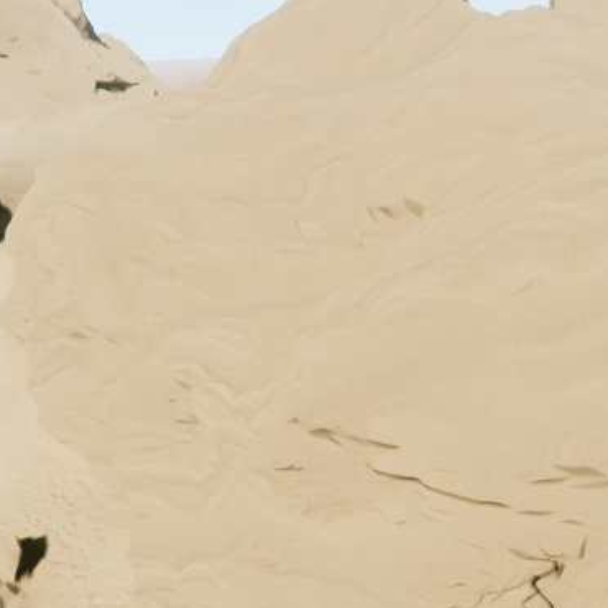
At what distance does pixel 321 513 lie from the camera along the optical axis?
1390cm

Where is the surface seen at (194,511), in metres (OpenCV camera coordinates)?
(-3.52, 6.71, 15.84)

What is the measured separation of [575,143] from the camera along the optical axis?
13655mm

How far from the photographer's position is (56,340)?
22003mm

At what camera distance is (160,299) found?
18104mm

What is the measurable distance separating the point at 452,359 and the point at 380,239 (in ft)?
20.3

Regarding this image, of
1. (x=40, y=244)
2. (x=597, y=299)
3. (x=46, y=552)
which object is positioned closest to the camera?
(x=597, y=299)

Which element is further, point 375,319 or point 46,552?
point 46,552

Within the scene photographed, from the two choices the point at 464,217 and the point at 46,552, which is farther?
the point at 46,552

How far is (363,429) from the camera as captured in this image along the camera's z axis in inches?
491

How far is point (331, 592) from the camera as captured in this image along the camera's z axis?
12.9m

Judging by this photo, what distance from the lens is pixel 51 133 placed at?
44975 millimetres

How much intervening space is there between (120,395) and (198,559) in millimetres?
7362

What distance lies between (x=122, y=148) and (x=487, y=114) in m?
12.6

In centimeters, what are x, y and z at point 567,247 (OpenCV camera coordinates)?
(501, -97, 1154)

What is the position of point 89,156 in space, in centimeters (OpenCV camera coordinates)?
(-842, -562, 2056)

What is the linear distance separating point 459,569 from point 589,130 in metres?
10.4

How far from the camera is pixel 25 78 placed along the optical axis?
62644 millimetres

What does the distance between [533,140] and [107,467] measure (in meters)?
17.2

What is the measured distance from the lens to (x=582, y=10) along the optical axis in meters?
24.1

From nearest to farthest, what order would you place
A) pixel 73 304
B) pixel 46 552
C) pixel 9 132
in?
1. pixel 46 552
2. pixel 73 304
3. pixel 9 132

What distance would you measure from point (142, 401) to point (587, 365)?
1359 cm
